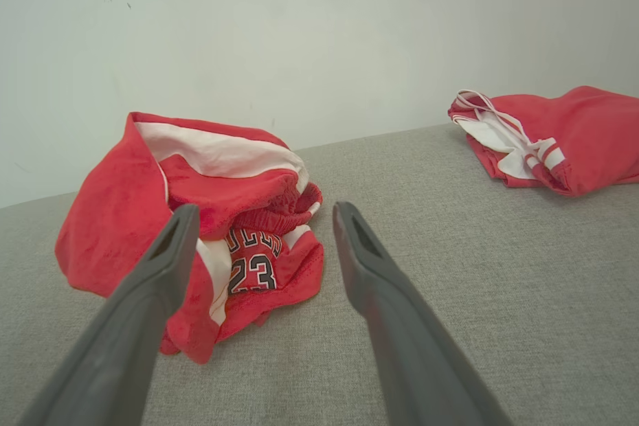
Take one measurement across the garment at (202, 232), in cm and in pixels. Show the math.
Physical span ≈ 14.9 cm
Opposite edges: (100, 162), (301, 300)
Span in the image = sqrt((301 - 100)^2 + (300 - 162)^2) = 244 px
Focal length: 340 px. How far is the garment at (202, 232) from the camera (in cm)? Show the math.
Depth = focal length * physical span / span in the image = 340 * 14.9 / 244 = 20.8 cm
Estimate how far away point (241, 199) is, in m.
0.201
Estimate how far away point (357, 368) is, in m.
0.180
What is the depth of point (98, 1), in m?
0.549
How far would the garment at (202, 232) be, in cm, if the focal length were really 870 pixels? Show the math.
Depth = focal length * physical span / span in the image = 870 * 14.9 / 244 = 53.1 cm
